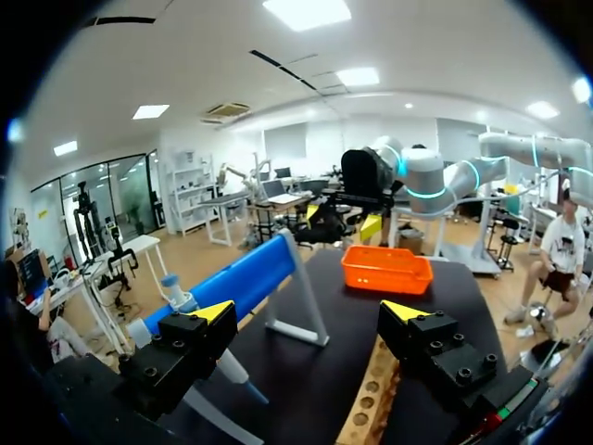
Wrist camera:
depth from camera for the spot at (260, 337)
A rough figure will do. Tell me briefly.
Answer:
Approximately 0.4m.
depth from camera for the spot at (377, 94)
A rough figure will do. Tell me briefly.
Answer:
Approximately 2.8m.
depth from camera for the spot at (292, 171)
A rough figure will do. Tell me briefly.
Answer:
Approximately 5.9m.
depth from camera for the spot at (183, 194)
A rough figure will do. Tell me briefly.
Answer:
Approximately 3.9m.
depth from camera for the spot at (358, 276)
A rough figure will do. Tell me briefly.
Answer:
Approximately 0.6m.
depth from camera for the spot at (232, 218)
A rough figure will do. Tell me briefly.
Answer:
Approximately 4.8m.
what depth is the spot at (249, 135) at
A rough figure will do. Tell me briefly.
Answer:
Somewhere near 5.7m.
